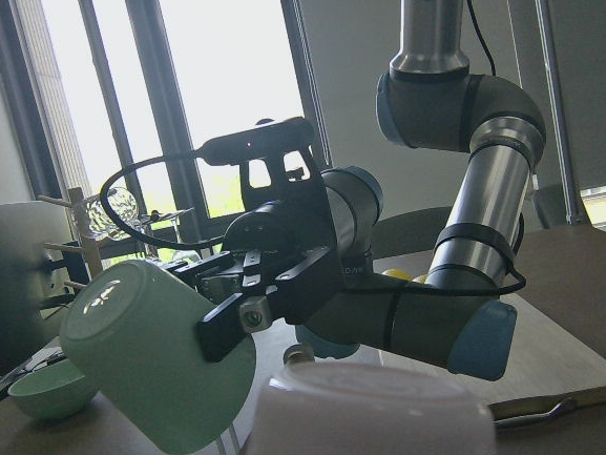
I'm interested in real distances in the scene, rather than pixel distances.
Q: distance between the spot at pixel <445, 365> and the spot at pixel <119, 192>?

73.0 centimeters

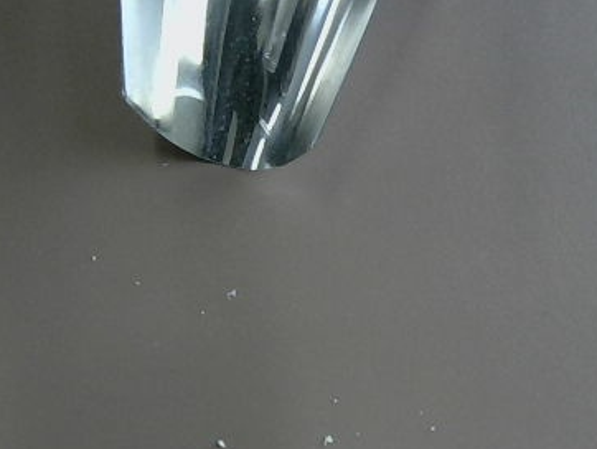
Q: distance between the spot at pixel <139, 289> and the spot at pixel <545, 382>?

15.3 centimeters

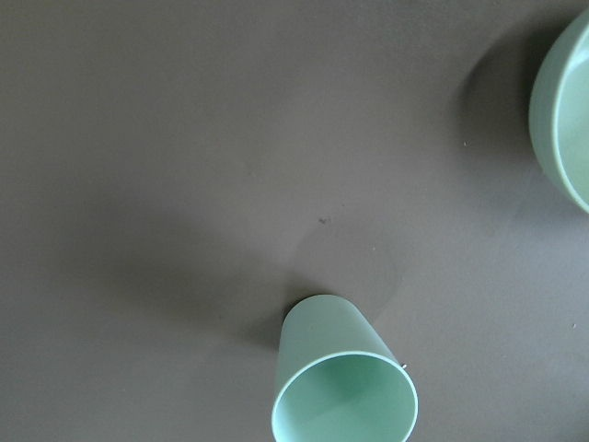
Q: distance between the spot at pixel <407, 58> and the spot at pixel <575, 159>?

12.9 centimeters

